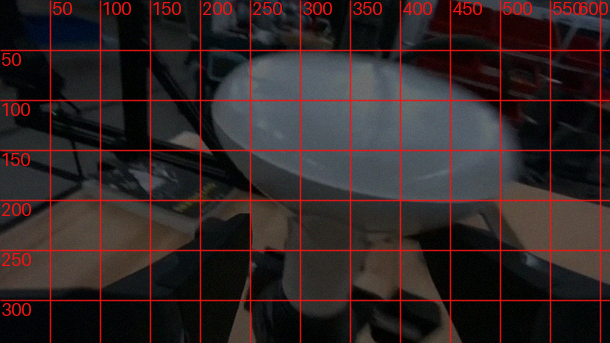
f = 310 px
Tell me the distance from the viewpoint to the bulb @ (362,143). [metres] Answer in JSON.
{"estimate_m": 0.08}
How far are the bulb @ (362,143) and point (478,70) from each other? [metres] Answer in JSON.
{"estimate_m": 3.16}
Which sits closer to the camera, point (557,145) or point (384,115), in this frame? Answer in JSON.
{"estimate": "point (384,115)"}
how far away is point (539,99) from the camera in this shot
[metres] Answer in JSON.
{"estimate_m": 2.89}
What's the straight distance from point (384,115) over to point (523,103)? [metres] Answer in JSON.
{"estimate_m": 3.31}
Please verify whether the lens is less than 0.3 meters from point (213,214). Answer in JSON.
{"estimate": false}
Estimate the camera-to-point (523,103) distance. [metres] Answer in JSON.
{"estimate_m": 2.73}
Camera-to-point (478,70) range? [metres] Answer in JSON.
{"estimate_m": 2.72}
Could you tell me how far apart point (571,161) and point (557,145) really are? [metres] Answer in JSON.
{"estimate_m": 0.20}
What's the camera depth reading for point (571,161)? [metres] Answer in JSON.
{"estimate_m": 3.03}
